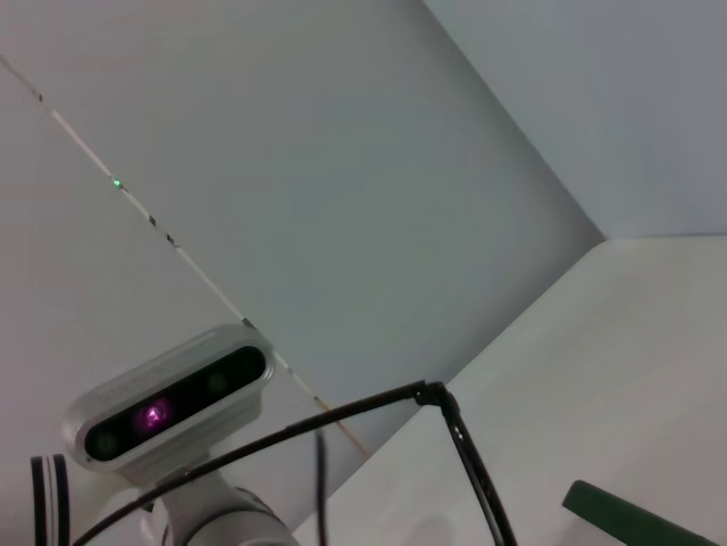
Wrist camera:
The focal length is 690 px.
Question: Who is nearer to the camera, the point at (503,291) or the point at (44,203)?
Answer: The point at (44,203).

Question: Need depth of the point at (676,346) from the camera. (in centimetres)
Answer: About 56.7 centimeters.

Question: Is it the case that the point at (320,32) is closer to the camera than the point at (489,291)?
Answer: Yes.

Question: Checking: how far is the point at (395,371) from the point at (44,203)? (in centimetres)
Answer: About 39.7 centimeters.

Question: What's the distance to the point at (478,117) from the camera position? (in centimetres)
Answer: About 77.3 centimeters.

